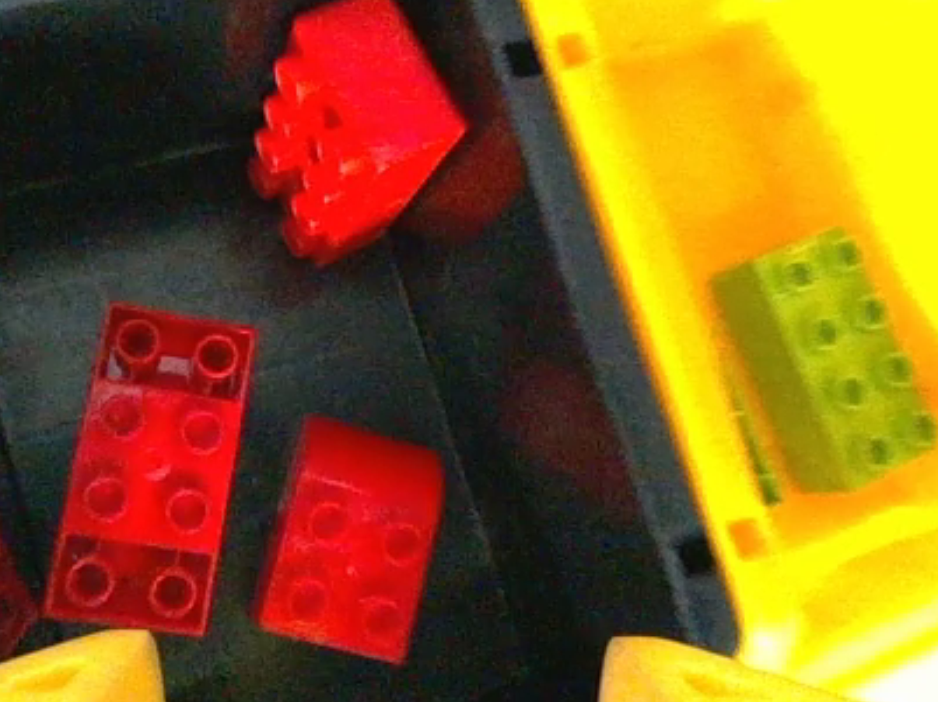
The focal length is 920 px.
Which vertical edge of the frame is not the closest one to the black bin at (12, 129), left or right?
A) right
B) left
A) right
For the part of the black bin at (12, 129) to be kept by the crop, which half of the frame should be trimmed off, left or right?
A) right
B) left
A) right
